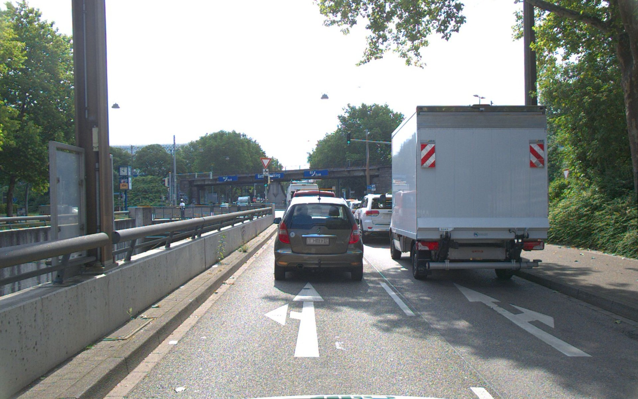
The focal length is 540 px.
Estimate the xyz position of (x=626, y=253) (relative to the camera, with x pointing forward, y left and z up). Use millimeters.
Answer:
(12480, -7040, -1265)

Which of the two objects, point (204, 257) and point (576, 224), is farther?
point (576, 224)

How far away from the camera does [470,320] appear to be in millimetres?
7041

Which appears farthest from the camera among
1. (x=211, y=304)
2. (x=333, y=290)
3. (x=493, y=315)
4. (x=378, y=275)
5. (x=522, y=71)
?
(x=522, y=71)

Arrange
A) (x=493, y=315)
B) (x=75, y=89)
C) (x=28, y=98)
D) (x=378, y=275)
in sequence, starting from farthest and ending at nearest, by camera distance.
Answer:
(x=75, y=89) > (x=28, y=98) > (x=378, y=275) > (x=493, y=315)

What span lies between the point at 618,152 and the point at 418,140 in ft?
34.7

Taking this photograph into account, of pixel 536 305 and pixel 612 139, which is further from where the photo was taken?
pixel 612 139

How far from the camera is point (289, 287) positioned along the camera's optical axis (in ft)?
31.2

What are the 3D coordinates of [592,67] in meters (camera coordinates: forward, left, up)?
(17.37, -8.70, 3.96)

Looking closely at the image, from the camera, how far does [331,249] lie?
1018 cm

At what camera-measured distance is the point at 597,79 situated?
17.2 metres

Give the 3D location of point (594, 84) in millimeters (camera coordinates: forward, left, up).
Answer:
(16335, -8247, 3229)

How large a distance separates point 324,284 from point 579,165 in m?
12.0

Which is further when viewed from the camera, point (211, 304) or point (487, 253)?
point (487, 253)

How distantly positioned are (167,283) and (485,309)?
4.63 meters

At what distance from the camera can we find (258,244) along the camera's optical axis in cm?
1696

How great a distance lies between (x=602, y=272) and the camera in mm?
10125

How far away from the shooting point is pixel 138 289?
21.2 ft

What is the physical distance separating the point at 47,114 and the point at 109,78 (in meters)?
42.2

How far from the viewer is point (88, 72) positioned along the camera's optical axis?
6.02 m

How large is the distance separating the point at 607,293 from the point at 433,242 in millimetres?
2914

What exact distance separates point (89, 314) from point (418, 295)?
5457 millimetres

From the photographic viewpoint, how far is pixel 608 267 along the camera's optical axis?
10727mm
